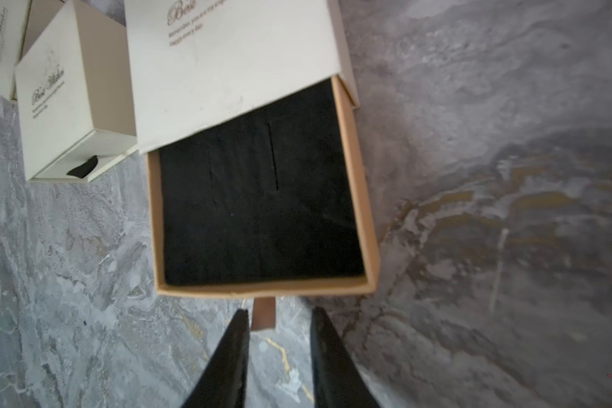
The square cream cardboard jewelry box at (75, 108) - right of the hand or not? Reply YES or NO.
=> NO.
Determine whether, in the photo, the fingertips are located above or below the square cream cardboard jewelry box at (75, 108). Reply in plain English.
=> In the photo, the fingertips are below the square cream cardboard jewelry box at (75, 108).
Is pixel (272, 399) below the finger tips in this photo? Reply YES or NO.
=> YES.
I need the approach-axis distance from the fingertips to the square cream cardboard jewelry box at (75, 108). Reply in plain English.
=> The square cream cardboard jewelry box at (75, 108) lies ahead of the gripper tips, along the gripper axis, by 7.5 cm.
